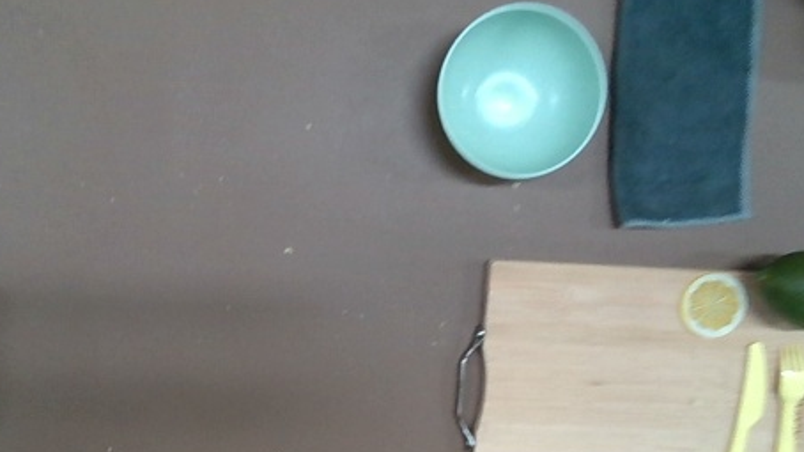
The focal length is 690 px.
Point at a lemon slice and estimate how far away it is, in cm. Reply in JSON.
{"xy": [714, 303], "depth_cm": 60.6}
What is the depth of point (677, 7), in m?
0.574
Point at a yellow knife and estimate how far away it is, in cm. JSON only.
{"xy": [753, 399], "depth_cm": 62.2}
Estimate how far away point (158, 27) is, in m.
0.574
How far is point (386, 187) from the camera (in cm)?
59.8
